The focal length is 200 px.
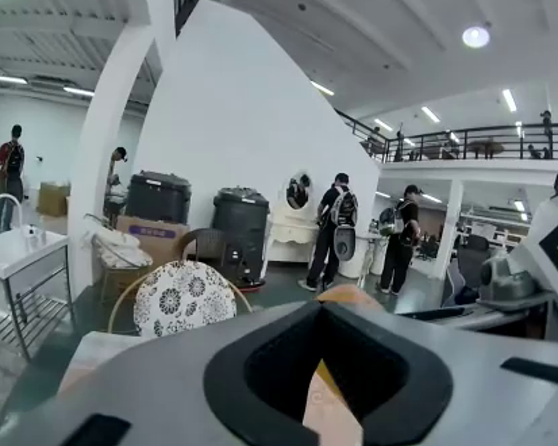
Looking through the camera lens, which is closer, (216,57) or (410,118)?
(216,57)

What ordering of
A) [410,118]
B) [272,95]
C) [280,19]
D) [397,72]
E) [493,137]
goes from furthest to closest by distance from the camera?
[410,118] > [397,72] > [280,19] > [493,137] > [272,95]

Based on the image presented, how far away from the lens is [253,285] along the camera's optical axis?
214.1 centimetres

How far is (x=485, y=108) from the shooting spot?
3.569 meters

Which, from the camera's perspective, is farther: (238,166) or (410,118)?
(410,118)

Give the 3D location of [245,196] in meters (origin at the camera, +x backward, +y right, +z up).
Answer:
(-1.938, -0.323, 0.247)

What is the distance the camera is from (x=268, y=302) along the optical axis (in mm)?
1960

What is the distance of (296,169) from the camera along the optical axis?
281.6 cm

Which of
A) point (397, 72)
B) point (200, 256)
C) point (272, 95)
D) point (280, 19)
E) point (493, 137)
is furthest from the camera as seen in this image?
point (397, 72)

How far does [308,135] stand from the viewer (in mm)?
2796

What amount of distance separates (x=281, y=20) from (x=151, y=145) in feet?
16.218

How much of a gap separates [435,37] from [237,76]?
502.4 centimetres

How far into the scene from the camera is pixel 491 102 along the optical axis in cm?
322.8

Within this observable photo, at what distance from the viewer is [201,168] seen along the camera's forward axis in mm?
2358

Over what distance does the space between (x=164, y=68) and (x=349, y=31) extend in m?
4.743

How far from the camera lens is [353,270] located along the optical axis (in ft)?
10.052

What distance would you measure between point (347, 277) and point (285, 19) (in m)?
6.264

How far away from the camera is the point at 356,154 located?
319.4cm

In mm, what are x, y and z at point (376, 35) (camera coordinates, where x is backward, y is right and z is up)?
(-3578, 2304, 4781)

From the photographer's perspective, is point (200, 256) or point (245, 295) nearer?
point (200, 256)

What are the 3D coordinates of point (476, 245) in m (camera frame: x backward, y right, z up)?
(-1.608, 2.113, -0.294)

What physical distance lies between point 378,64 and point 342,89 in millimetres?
1734

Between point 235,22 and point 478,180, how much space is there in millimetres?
5125
